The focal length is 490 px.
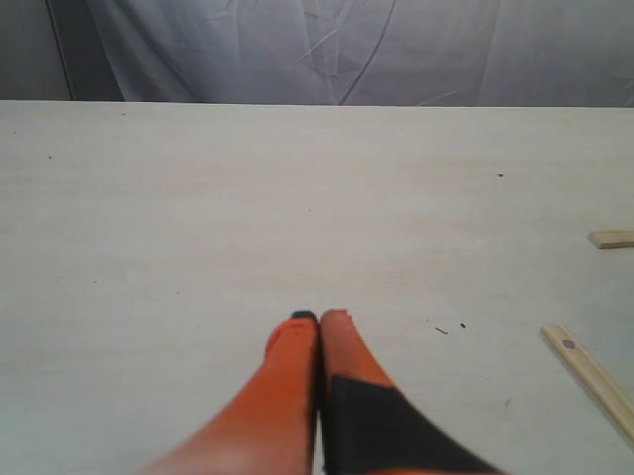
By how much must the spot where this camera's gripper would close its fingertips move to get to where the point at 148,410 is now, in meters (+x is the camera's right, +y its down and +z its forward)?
(-0.100, 0.082, 0.169)

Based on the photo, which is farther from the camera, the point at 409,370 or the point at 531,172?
the point at 531,172

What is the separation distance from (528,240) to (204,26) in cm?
58.2

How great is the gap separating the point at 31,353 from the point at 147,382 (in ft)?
0.267

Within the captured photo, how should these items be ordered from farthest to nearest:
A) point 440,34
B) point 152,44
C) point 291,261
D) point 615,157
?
point 152,44 > point 440,34 > point 615,157 > point 291,261

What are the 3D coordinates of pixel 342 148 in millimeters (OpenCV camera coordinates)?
(31, -78, 571)

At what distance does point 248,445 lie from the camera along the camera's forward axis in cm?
6.5

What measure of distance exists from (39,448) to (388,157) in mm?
420

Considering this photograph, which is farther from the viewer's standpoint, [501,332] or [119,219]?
[119,219]

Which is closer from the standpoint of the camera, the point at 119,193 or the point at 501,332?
the point at 501,332

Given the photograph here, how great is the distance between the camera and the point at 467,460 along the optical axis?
0.062 metres

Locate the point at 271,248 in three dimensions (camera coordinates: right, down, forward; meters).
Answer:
(-0.037, 0.028, 0.414)

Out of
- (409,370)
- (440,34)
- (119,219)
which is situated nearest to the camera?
(409,370)

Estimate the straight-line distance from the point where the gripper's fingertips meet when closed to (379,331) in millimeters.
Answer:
236

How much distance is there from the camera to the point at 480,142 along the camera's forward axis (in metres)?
0.601

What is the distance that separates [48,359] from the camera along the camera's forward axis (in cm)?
31.4

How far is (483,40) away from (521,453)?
65.4 cm

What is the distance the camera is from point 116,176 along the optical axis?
1.626 feet

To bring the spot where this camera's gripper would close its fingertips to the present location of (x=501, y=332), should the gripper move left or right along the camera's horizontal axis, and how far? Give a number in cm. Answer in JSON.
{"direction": "right", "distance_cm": 13.1}

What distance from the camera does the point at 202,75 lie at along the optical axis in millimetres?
833

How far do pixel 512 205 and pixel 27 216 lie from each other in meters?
0.454

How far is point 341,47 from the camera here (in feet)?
2.491

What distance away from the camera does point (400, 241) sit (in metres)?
0.431

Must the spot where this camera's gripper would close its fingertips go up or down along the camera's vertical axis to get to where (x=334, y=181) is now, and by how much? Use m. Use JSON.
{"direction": "up", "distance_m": 0.068}

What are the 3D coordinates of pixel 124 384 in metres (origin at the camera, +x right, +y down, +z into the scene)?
(-0.117, 0.104, 0.302)

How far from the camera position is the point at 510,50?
2.557 ft

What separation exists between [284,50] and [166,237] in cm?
44.9
